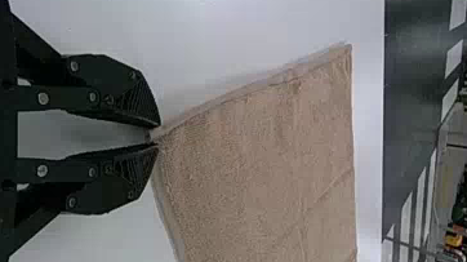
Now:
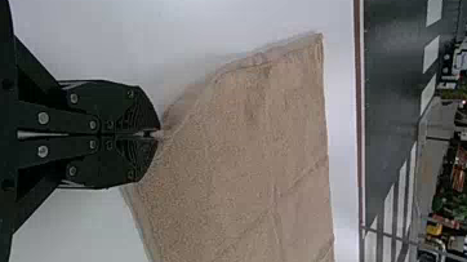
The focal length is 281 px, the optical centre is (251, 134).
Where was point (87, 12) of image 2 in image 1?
[138, 30]
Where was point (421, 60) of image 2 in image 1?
[443, 64]
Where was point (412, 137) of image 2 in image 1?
[431, 144]
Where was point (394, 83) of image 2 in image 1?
[414, 88]
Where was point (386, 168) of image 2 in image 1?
[404, 175]
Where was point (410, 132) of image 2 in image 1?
[430, 139]
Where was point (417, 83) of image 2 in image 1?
[438, 88]
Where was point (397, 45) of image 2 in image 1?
[418, 50]
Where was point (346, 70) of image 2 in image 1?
[374, 79]
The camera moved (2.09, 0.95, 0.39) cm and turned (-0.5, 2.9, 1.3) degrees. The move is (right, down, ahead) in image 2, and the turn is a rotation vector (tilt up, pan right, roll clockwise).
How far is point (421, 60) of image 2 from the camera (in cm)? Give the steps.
Match in image 1: (443, 64)
Lens distortion: small
With the camera's turn undone = (443, 64) rotated by (0.5, -2.9, -1.3) degrees = (422, 60)
Parallax in x = 422 - 421 = 1 px, too small to triangulate
Depth by eye: about 541.5 cm
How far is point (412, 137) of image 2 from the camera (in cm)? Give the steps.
Match in image 1: (431, 144)
Lens distortion: small
With the camera's turn undone = (431, 144) rotated by (0.5, -2.9, -1.3) degrees = (412, 137)
Parallax in x = 412 - 412 = 0 px, too small to triangulate
Depth by eye: about 558.7 cm
